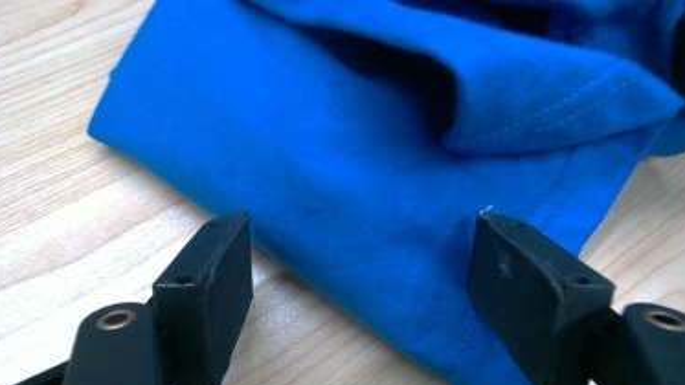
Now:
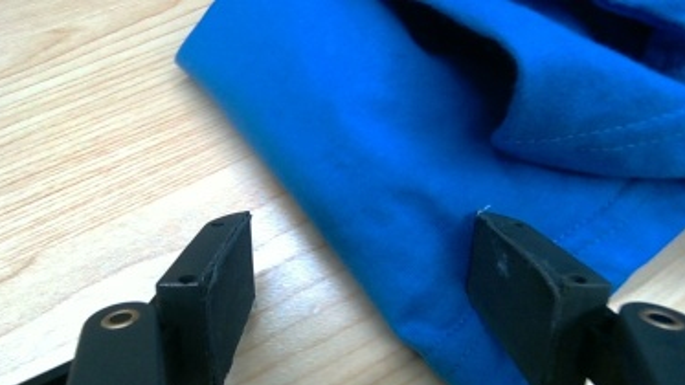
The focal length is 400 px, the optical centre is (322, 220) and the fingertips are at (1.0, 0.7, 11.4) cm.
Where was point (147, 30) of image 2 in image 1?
[43, 41]
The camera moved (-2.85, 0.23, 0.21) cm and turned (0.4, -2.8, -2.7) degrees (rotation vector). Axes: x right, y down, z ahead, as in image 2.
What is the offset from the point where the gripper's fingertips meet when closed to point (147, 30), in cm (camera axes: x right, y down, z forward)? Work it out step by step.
Match in image 1: (43, 41)
Lens distortion: small
Without the rotation = (43, 41) rotated by (-0.4, 2.8, 2.7) degrees = (80, 38)
Disparity in x = 80 − 147 = -67 px
Pixels from centre = 80 − 322 = -242 px
Depth = (focal length × move right − pixels from centre × move ahead) ÷ disparity = (400 × (-2.85) − (-242) × 0.21) ÷ (-67) = (-1140 − (-50.82)) ÷ (-67) = -1089.18 ÷ (-67) = 16.3 cm
Right of the camera ≈ -7.2 cm
Down from the camera ≈ -7.9 cm
From the fingertips = (right, down, depth) − fingertips = (-7.2, -7.9, 16.3) − (1.0, 0.7, 11.4) = (-8.2, -8.6, 4.9) cm
Between the fingers? no
